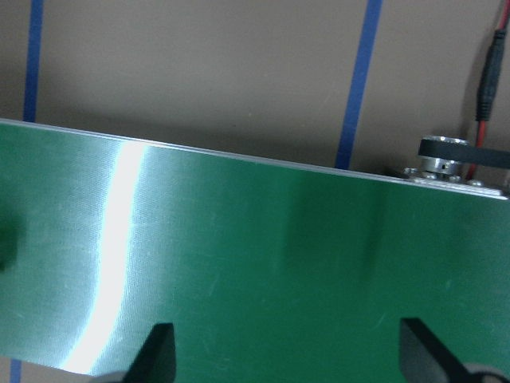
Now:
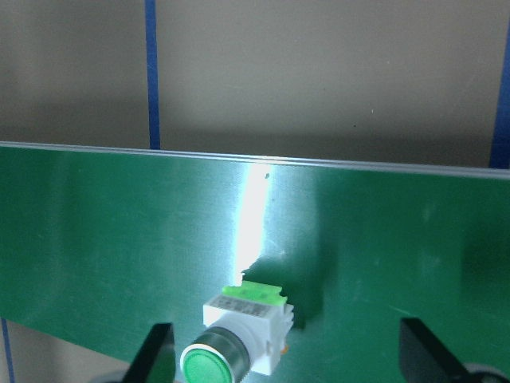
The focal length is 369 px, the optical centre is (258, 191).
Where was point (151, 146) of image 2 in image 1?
[24, 118]
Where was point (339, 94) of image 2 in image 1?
[221, 95]
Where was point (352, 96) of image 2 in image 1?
[232, 99]
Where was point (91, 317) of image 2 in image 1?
out of view
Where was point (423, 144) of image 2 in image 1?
[286, 148]
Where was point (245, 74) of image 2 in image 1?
[135, 62]
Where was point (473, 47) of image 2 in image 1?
[329, 73]
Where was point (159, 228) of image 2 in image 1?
[26, 202]
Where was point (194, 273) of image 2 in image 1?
[60, 249]
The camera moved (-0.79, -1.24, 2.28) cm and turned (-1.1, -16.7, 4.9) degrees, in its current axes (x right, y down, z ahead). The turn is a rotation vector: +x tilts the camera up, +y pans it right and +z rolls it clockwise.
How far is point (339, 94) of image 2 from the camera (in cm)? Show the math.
Same point in image 1: (221, 95)
Lens distortion: small
Without the rotation = (221, 95) rotated by (1.1, 16.7, -4.9) degrees = (321, 85)
Parallax in x = 321 - 339 = -18 px
Pixels from centre = 321 - 258 = 63 px
Depth = (focal length * move right - pixels from centre * move ahead) / parallax = (369 * (-0.79) - 63 * 2.28) / (-18) = (-291.51 - 143.64) / (-18) = -435.15 / (-18) = 24.2 cm
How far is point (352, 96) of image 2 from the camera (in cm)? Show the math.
Same point in image 1: (232, 99)
Lens distortion: small
Without the rotation = (232, 99) rotated by (1.1, 16.7, -4.9) degrees = (333, 87)
Parallax in x = 333 - 352 = -19 px
Pixels from centre = 333 - 258 = 75 px
Depth = (focal length * move right - pixels from centre * move ahead) / parallax = (369 * (-0.79) - 75 * 2.28) / (-19) = (-291.51 - 171) / (-19) = -462.51 / (-19) = 24.3 cm
